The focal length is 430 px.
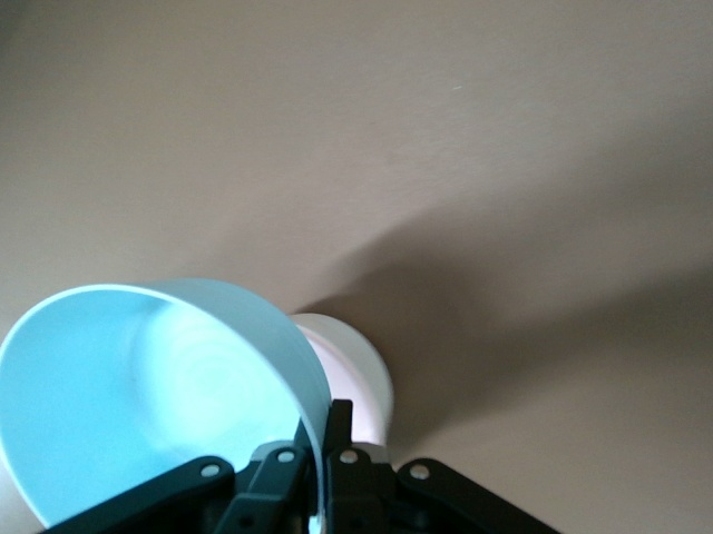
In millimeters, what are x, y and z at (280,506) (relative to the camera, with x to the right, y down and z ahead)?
(-17, 51, 91)

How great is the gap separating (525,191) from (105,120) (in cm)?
31.0

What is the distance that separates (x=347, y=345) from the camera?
241 mm

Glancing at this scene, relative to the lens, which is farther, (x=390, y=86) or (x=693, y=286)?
(x=390, y=86)

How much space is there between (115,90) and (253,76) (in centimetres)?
12.7

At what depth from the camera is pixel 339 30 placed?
236 millimetres

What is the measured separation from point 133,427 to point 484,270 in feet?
0.599

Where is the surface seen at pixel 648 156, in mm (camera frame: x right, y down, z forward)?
(128, -50, 189)

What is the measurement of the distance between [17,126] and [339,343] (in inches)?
14.24

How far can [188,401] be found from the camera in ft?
0.582

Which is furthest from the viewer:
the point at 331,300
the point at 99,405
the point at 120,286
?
the point at 331,300

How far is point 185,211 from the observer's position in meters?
0.314

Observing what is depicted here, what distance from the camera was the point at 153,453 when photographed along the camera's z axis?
0.594 ft

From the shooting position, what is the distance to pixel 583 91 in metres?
0.194

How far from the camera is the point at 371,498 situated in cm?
9.4

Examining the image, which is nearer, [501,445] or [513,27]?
[513,27]

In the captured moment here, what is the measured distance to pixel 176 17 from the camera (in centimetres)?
27.9
